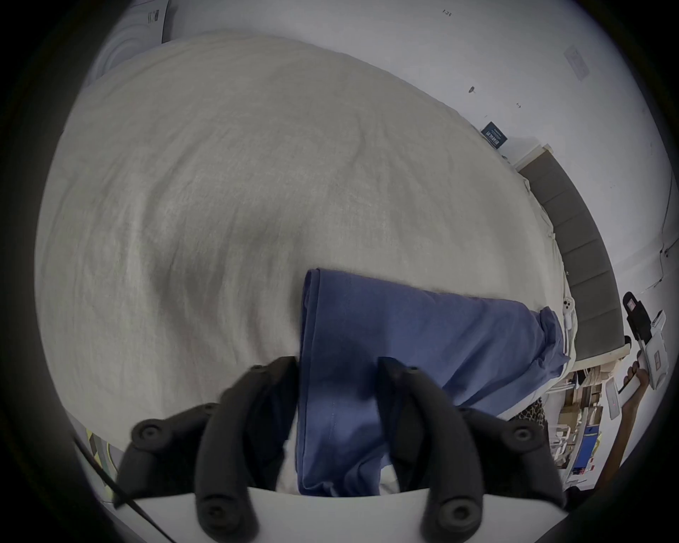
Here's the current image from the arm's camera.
Checking: how far is the spot at pixel (416, 343) from my camera right now?
Answer: 14.3 cm.
dist the spot at pixel (416, 343) to the spot at pixel (308, 186)?
Answer: 15.1 cm.
What's the depth of the spot at pixel (435, 252) in this frame?
Answer: 18.8 cm.
